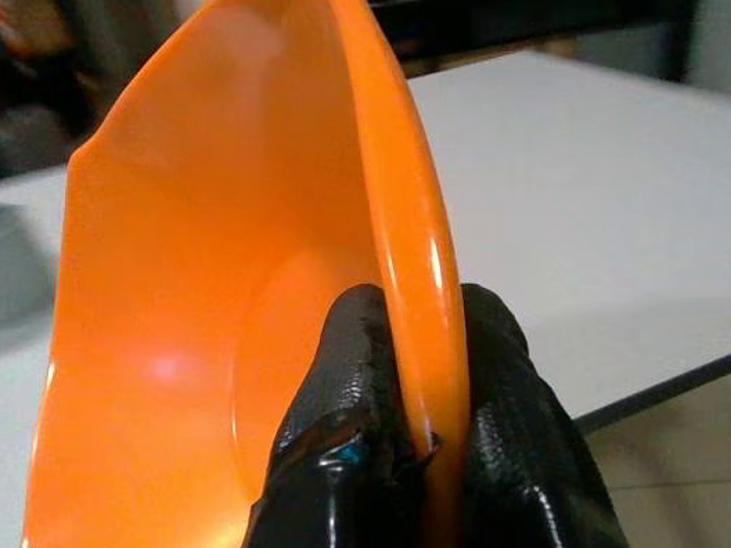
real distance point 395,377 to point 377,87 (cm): 3.8
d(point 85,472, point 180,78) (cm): 13.6
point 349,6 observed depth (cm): 8.3
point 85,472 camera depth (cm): 19.4
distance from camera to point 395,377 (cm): 6.5
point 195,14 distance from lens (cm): 12.9
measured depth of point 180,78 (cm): 15.3
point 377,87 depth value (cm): 7.5
